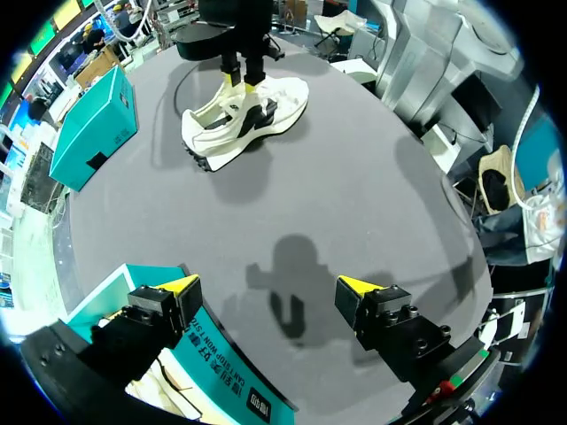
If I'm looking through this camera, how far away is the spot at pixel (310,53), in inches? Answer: 18.2 in
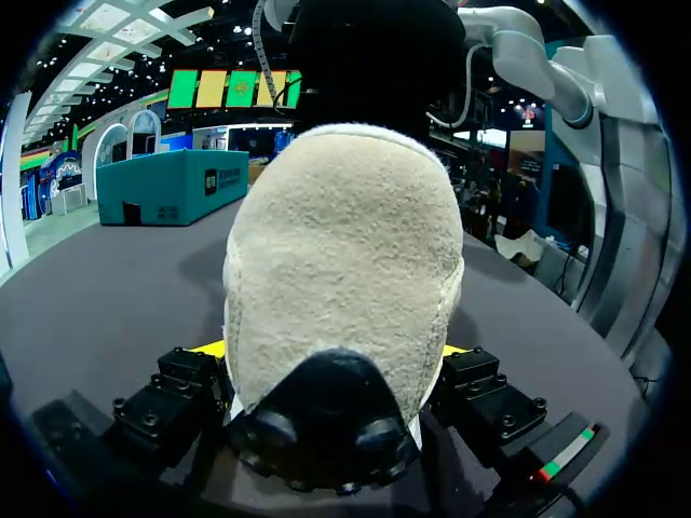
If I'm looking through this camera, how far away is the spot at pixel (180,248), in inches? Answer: 10.2 in
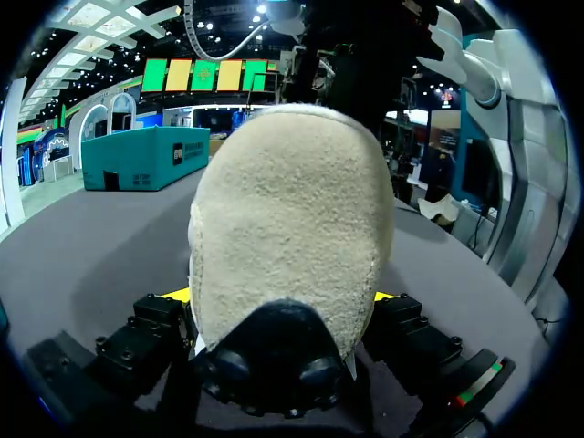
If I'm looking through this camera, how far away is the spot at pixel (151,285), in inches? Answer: 5.0 in
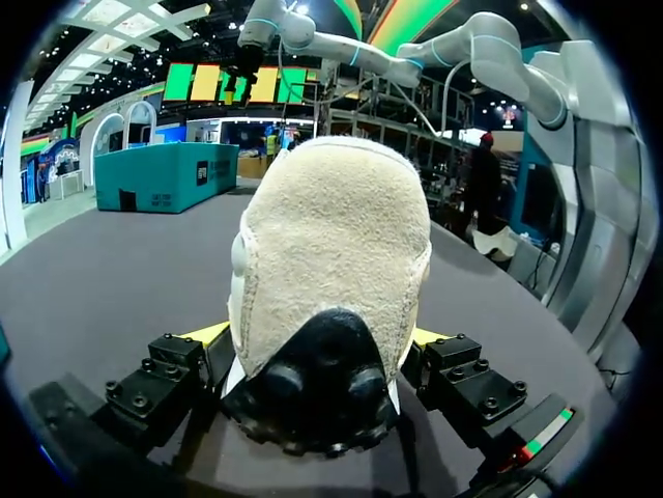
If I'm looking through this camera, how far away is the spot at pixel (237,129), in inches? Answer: 173.6 in
